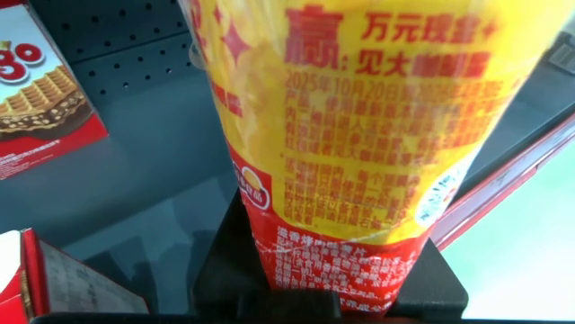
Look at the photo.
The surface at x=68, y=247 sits 0.22 m from the camera.
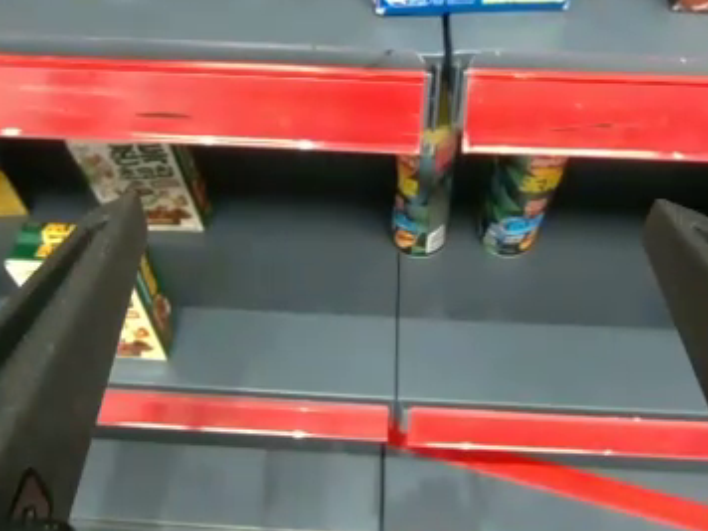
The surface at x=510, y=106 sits 0.32 m from the camera.
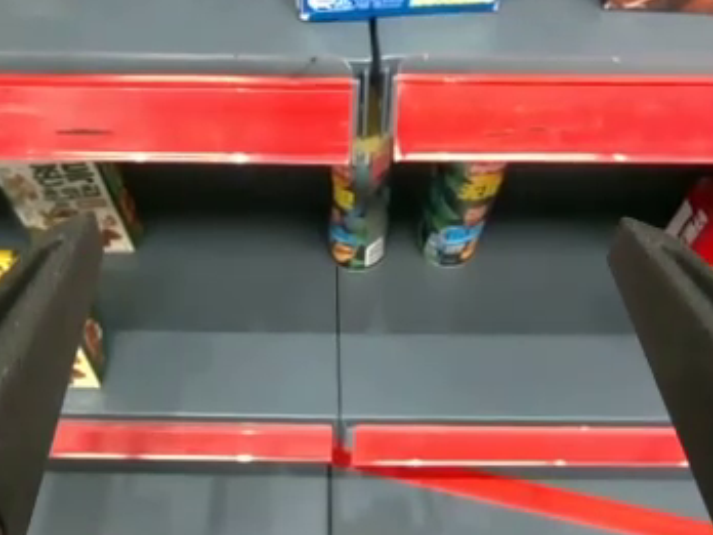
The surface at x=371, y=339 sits 0.66 m from the camera.
